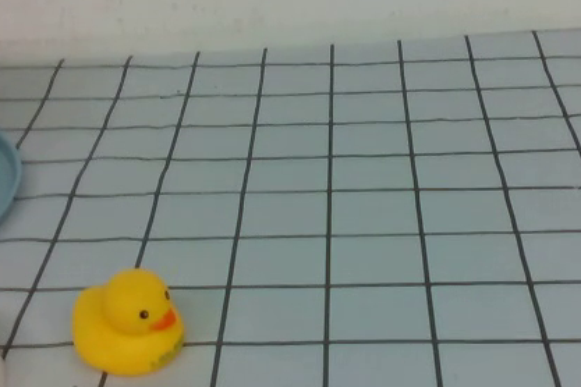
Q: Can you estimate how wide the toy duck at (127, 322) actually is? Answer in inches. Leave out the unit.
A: 1.5
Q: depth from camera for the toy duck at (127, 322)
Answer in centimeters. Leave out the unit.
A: 30.0
